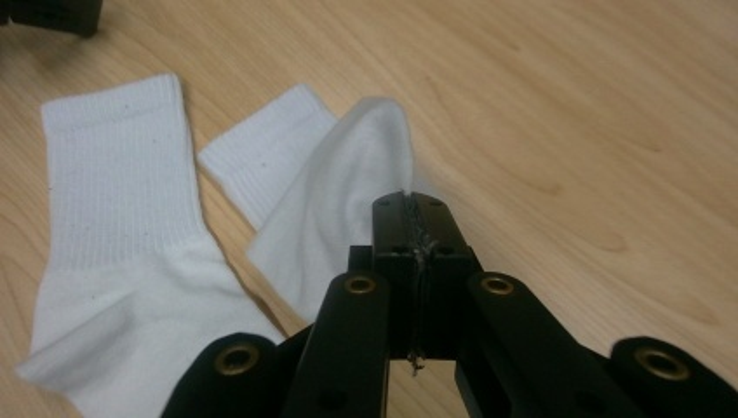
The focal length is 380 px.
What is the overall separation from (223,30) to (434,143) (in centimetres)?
14.9

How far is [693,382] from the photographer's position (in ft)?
0.173

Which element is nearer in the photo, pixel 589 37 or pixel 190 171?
pixel 190 171

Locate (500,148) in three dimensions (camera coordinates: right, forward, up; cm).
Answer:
(7.3, 21.0, 3.3)

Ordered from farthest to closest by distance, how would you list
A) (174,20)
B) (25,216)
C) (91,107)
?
(174,20) → (91,107) → (25,216)

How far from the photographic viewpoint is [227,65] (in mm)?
225

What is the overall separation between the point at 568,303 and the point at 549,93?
0.123 meters

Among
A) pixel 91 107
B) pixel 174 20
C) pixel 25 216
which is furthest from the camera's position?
pixel 174 20

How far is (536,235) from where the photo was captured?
0.194m

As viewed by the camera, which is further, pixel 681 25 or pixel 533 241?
pixel 681 25

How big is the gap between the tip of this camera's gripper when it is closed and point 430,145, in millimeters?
109

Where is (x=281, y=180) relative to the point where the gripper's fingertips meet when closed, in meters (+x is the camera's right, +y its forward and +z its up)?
(-0.055, 0.087, 0.021)

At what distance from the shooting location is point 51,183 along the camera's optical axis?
19.4cm

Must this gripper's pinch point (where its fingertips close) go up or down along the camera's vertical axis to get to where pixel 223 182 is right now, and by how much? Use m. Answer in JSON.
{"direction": "up", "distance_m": 0.020}

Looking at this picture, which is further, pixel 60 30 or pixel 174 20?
pixel 174 20

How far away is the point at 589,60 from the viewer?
23.4 centimetres

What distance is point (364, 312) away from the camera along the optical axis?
6.5 cm

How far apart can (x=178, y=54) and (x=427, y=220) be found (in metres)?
0.208

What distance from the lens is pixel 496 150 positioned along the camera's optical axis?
8.26 inches

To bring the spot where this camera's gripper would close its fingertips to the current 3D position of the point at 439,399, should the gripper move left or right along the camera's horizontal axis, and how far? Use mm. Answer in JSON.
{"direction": "right", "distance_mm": 23}

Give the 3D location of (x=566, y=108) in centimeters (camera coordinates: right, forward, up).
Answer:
(11.6, 22.1, 5.9)

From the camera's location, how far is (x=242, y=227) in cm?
19.0

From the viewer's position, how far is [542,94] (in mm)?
224

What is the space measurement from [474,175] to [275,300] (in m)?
0.121

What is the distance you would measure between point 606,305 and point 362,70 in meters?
0.181

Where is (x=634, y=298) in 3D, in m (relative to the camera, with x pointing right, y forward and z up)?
(0.130, 0.184, -0.044)

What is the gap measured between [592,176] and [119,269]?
247mm
